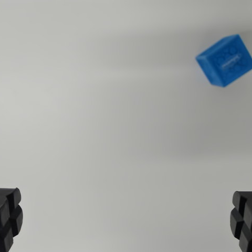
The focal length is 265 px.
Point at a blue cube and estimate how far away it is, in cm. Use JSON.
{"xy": [226, 60], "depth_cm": 38.2}
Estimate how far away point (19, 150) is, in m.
0.45
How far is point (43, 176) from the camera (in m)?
0.46
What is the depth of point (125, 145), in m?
0.46
